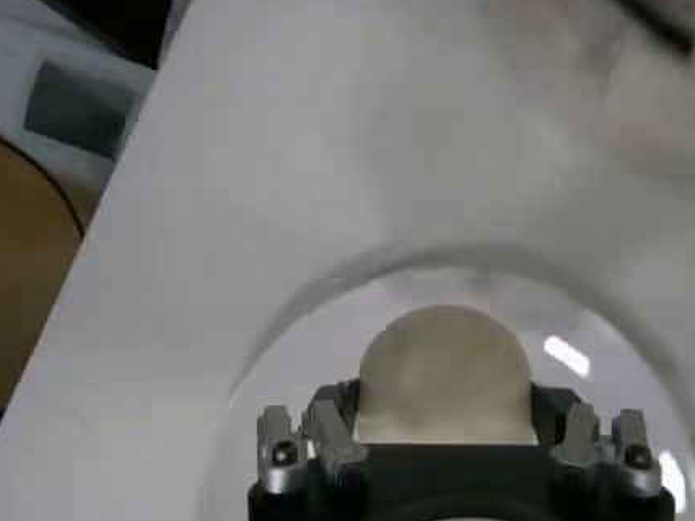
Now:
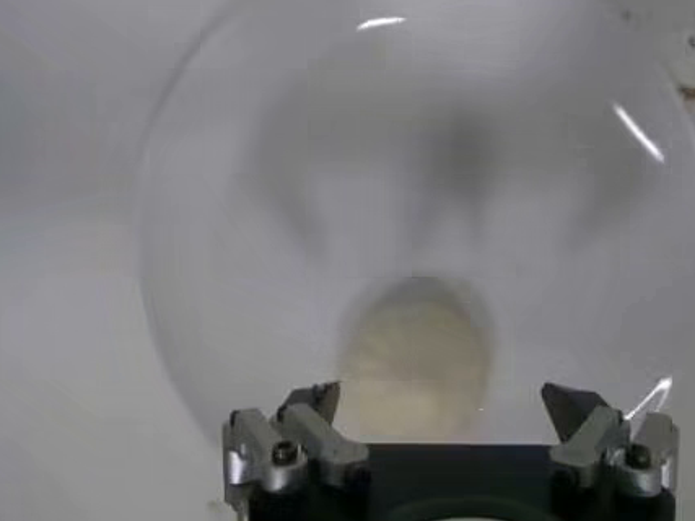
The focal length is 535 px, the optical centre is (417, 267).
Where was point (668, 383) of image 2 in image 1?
out of view
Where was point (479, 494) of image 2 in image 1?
on the gripper
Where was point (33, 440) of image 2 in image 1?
out of view
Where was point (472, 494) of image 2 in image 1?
on the gripper
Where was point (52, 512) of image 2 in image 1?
out of view
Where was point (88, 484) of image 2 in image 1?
out of view
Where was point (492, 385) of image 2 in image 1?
out of view
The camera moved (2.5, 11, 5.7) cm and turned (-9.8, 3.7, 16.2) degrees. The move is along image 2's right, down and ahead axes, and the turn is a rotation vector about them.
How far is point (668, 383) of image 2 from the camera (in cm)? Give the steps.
Same point in image 1: out of view, so can't triangulate
Estimated depth ~ 33.7 cm
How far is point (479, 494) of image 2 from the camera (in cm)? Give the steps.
Same point in image 1: it moves with the camera, so can't triangulate
Estimated depth ~ 14.5 cm
